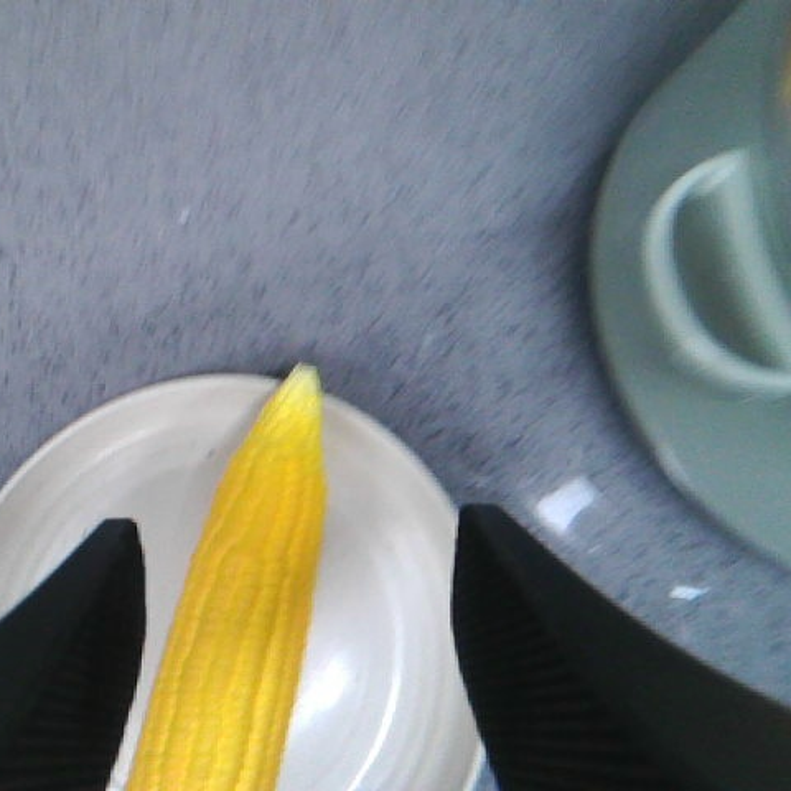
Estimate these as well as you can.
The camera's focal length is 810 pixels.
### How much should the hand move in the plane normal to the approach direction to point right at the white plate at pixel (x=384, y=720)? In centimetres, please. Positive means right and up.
(+3.4, -15.8)

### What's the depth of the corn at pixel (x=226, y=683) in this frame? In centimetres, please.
25.4

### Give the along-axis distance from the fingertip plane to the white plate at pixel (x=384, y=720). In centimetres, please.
12.6

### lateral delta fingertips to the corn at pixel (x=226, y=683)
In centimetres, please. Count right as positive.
-2.0

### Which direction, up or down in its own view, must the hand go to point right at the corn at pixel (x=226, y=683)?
down

